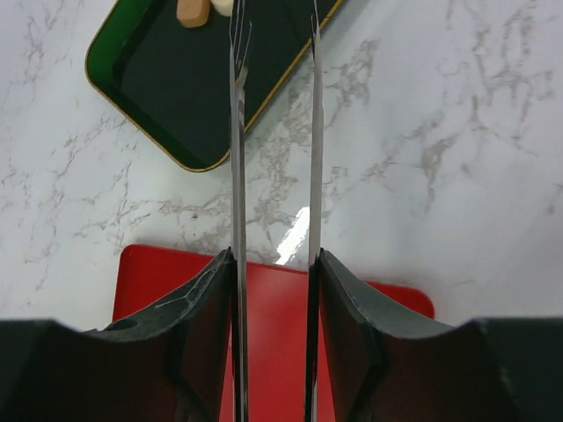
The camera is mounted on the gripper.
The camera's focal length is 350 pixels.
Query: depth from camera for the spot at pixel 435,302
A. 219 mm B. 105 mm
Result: A
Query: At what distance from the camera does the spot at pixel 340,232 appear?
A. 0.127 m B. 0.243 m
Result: B
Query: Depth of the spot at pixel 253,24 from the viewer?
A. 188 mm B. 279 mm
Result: B
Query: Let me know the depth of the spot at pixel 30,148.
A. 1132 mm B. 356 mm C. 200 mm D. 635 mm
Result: B
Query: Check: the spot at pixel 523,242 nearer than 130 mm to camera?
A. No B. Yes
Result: A
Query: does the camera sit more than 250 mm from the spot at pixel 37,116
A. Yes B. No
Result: A
